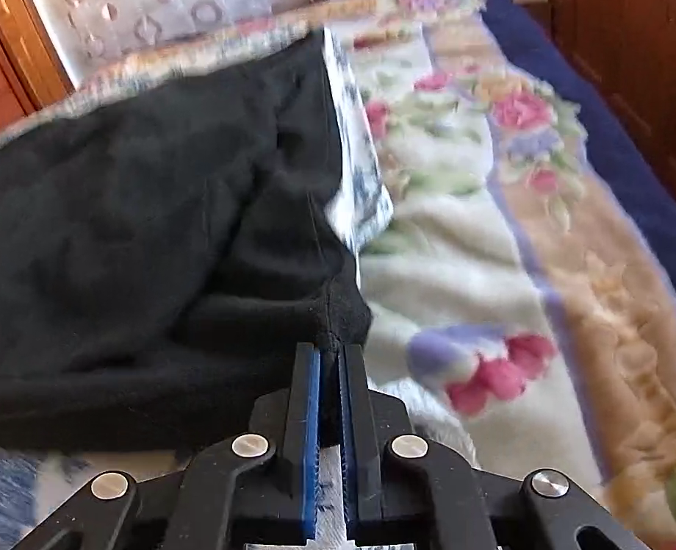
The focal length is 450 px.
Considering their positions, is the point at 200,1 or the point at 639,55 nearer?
the point at 639,55

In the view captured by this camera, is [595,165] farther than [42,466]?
Yes

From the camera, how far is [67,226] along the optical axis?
262 mm

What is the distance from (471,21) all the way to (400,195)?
0.737 metres

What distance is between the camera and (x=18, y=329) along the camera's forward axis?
0.687 feet

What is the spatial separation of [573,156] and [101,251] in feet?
2.153

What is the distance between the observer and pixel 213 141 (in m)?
0.295

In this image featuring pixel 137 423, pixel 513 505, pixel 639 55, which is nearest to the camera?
pixel 513 505

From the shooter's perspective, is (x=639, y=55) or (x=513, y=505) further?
(x=639, y=55)

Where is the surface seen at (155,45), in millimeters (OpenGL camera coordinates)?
(-939, 1165, -1969)

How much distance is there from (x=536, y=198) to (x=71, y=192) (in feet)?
1.833

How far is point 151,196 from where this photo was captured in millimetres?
260

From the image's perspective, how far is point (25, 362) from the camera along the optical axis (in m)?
0.191

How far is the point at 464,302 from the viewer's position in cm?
50.3

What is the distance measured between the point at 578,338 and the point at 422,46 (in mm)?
813

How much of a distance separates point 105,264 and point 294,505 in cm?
20.7

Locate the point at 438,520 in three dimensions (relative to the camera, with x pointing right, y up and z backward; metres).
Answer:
(0.016, -0.038, -0.062)

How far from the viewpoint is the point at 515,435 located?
39.2cm

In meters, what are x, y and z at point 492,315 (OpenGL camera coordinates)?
(0.173, -0.046, -0.485)

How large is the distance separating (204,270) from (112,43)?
2375mm

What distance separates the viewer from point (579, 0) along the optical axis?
132.5 centimetres

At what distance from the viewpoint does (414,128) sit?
2.425 ft

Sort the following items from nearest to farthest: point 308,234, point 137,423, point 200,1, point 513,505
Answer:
point 513,505 → point 137,423 → point 308,234 → point 200,1
